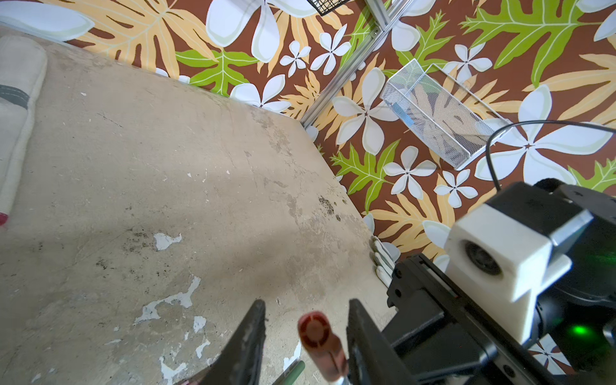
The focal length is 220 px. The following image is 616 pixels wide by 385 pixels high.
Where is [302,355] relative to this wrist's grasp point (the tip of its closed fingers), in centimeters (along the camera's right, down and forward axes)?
(-0.6, 15.9, 19.7)

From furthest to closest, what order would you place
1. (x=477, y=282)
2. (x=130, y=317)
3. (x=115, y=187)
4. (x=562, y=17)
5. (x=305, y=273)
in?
(x=562, y=17), (x=305, y=273), (x=115, y=187), (x=130, y=317), (x=477, y=282)

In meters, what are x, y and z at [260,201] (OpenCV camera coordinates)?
(-0.086, 0.021, 0.410)

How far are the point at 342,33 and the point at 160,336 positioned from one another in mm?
747

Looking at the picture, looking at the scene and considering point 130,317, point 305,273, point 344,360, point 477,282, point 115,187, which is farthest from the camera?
point 305,273

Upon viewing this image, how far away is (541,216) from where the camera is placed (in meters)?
0.097

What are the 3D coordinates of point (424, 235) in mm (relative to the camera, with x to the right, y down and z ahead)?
(354, 128, 646)

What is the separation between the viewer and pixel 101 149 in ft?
0.885

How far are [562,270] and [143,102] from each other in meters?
0.499

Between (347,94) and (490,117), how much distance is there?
422 mm

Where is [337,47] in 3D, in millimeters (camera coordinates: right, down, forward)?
(95, -412, 667)

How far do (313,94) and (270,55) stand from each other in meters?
0.248

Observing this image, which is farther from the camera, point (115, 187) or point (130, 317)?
point (115, 187)

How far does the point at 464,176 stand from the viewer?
1.902 feet

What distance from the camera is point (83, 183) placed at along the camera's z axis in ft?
0.776

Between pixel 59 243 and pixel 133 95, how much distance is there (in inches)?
9.95

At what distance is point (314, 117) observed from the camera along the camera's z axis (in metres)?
0.846

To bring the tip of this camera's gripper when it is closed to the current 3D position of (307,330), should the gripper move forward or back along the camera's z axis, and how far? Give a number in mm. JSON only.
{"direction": "back", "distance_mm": 23}

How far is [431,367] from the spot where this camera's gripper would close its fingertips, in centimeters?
8.6

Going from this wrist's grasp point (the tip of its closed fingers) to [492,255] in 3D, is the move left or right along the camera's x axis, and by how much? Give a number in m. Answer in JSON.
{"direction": "right", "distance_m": 0.083}

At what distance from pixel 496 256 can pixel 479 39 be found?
2.296ft

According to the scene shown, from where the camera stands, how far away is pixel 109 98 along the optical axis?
0.318m

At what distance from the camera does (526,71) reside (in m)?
0.503

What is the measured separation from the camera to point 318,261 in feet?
1.383

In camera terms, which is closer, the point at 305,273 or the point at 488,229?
the point at 488,229

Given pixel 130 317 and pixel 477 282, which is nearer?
pixel 477 282

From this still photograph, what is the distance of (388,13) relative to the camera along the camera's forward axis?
647 millimetres
